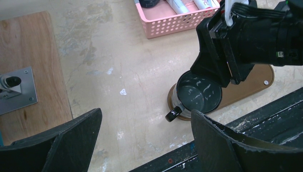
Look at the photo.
**Question:** The mug at <198, 95> is on the left or the right of the end effector? Use a full sentence.
**Answer:** To grasp the mug at <198, 95>, the jaws have to slide right.

**Question:** How far is the mug at <198, 95> beyond where the jaws currently end, along the gripper axis? No need to be exact. Use a full sentence.
**Answer:** For the fingertips to be even with the mug at <198, 95>, the arm must advance 14 cm.

